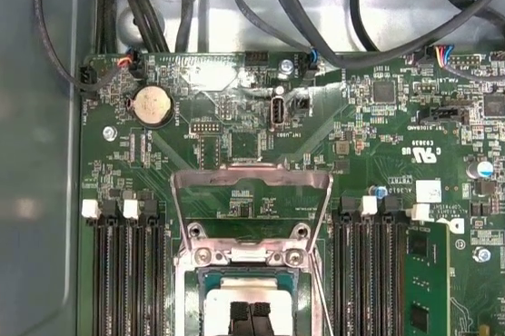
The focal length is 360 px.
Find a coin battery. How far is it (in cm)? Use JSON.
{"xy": [151, 103], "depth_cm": 18.7}
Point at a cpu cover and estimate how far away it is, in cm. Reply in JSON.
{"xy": [250, 175], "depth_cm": 18.7}
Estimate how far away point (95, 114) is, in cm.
19.4
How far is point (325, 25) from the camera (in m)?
0.207
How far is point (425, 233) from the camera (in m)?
0.164
